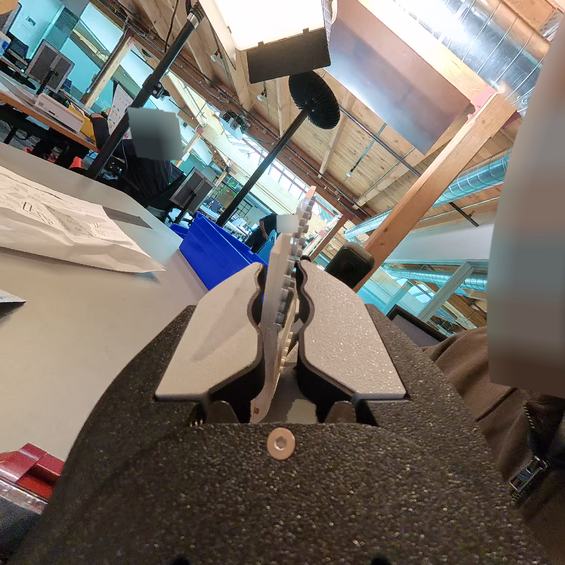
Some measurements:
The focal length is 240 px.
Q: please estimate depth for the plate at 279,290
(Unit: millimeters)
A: 111
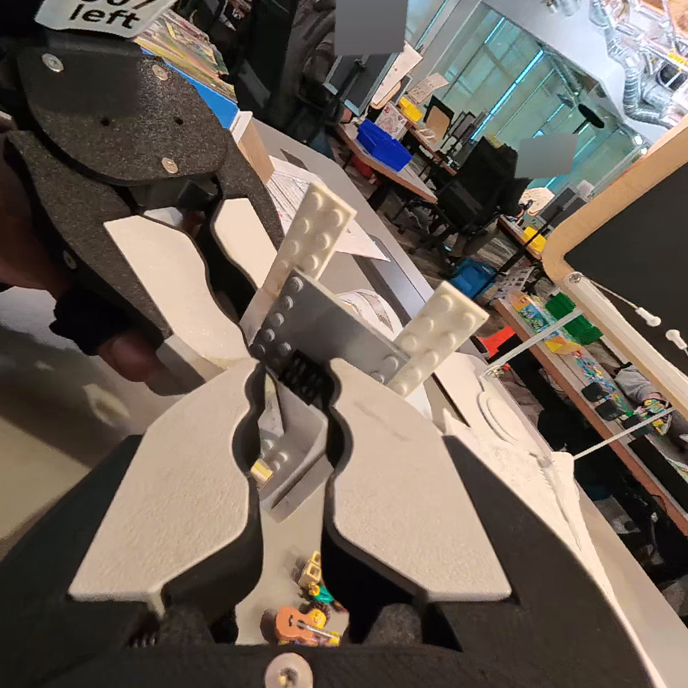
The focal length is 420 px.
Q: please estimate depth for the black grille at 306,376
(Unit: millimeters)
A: 150
